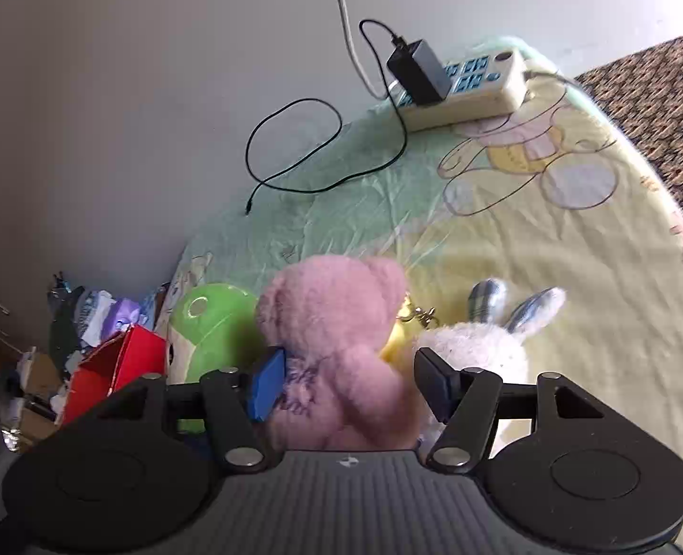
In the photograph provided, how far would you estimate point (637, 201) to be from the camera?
162 mm

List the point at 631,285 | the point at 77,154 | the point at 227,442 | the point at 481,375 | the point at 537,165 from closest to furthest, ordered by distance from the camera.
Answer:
the point at 227,442, the point at 481,375, the point at 631,285, the point at 537,165, the point at 77,154

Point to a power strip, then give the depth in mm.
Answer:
(465, 87), 294 mm

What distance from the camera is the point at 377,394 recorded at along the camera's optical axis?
0.11m

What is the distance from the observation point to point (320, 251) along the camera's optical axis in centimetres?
36.4

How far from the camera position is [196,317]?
0.19m

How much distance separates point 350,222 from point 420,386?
0.26 metres

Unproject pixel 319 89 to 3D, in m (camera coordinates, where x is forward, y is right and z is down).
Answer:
(0.466, -0.035, -0.270)

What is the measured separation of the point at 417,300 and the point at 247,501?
0.21 metres

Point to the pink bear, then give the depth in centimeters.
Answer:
(337, 353), 12.2 centimeters

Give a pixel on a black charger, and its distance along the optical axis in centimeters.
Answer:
(417,72), 28.6 centimeters

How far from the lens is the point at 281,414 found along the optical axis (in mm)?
120

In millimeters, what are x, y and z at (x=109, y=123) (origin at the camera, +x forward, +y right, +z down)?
(514, -431, -281)

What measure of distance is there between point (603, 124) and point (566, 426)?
0.26 metres

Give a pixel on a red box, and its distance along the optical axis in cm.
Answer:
(118, 367), 27.7 cm

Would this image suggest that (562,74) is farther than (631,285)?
Yes

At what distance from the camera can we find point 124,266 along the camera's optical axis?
834 mm

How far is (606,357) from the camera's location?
0.462 ft

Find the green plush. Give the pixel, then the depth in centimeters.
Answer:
(213, 333), 18.7 centimeters

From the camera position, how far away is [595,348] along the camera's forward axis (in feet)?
0.48

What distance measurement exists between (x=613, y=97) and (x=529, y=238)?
1.081 ft

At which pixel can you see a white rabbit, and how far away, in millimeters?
[479, 348], 143 millimeters

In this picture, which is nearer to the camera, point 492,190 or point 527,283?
point 527,283
